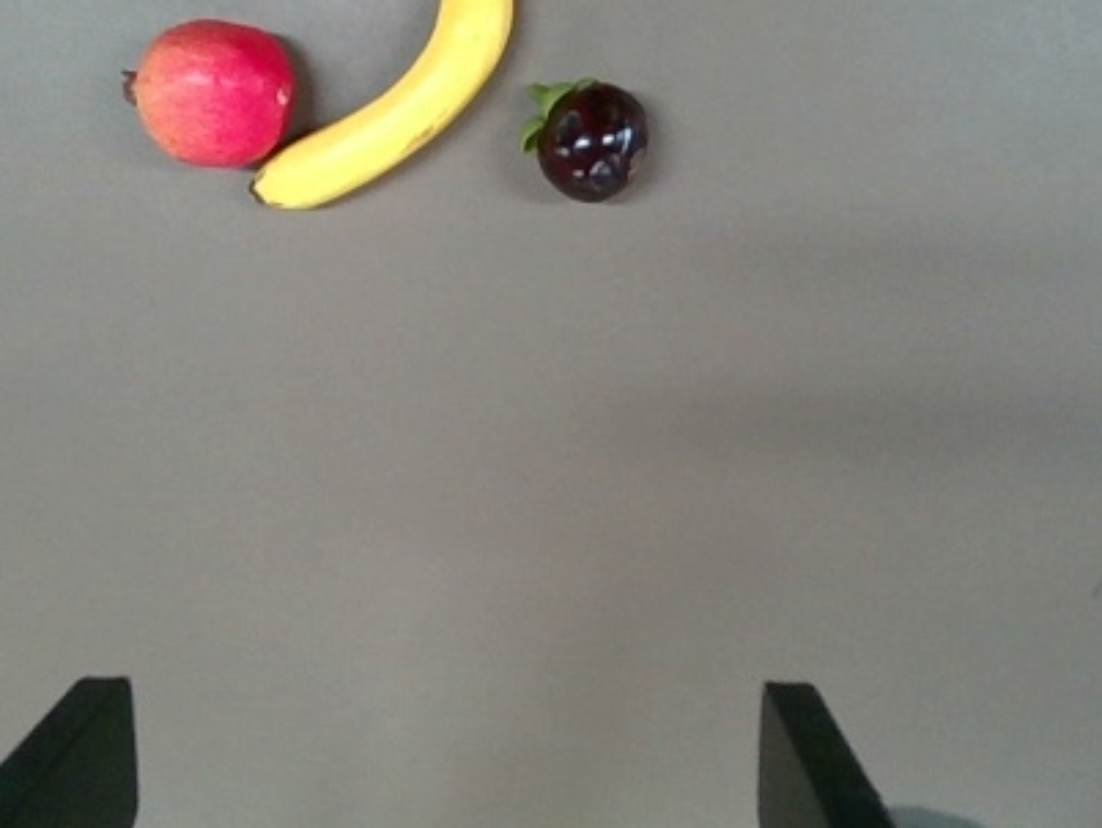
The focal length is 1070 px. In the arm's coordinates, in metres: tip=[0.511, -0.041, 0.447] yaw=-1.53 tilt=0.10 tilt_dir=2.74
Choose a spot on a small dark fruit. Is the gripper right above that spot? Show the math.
Small dark fruit: at (588, 138)
Where the gripper would land: (530, 299)
Offset right in the picture ≈ 0.033 m
Offset up in the picture ≈ 0.090 m
Picture right, in the arm's axes = (cos(yaw), sin(yaw)) = (cos(-1.53), sin(-1.53)) = (0.041, -0.999)
Picture up, in the arm's axes = (-sin(yaw), cos(yaw)) = (0.999, 0.041)
Move = offset right × picture right + offset up × picture up = 0.033 × (0.041, -0.999) + 0.090 × (0.999, 0.041) = (0.091, -0.029) m
New position = tip + move = (0.511, -0.041) + (0.091, -0.029) = (0.602, -0.070) m
Distance to move = √(0.091² + (-0.029)²) = 0.096 m
Lined up (within 0.02 m)? 0.096 ≥ 0.02, so no
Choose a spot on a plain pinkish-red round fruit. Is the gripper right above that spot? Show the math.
Plain pinkish-red round fruit: at (215, 83)
Where the gripper would land: (530, 299)
Offset right in the picture ≈ -0.151 m
Offset up in the picture ≈ 0.121 m
Picture right, in the arm's axes = (cos(yaw), sin(yaw)) = (cos(-1.53), sin(-1.53)) = (0.041, -0.999)
Picture up, in the arm's axes = (-sin(yaw), cos(yaw)) = (0.999, 0.041)
Move = offset right × picture right + offset up × picture up = -0.151 × (0.041, -0.999) + 0.121 × (0.999, 0.041) = (0.115, 0.156) m
New position = tip + move = (0.511, -0.041) + (0.115, 0.156) = (0.626, 0.115) m
Distance to move = √(0.115² + 0.156²) = 0.194 m
Lined up (within 0.02 m)? 0.194 ≥ 0.02, so no
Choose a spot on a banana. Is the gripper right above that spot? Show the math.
Banana: at (349, 152)
Where the gripper would land: (530, 299)
Offset right in the picture ≈ -0.092 m
Offset up in the picture ≈ 0.086 m
Picture right, in the arm's axes = (cos(yaw), sin(yaw)) = (cos(-1.53), sin(-1.53)) = (0.041, -0.999)
Picture up, in the arm's axes = (-sin(yaw), cos(yaw)) = (0.999, 0.041)
Move = offset right × picture right + offset up × picture up = -0.092 × (0.041, -0.999) + 0.086 × (0.999, 0.041) = (0.082, 0.095) m
New position = tip + move = (0.511, -0.041) + (0.082, 0.095) = (0.593, 0.054) m
Distance to move = √(0.082² + 0.095²) = 0.125 m
Lined up (within 0.02 m)? 0.125 ≥ 0.02, so no
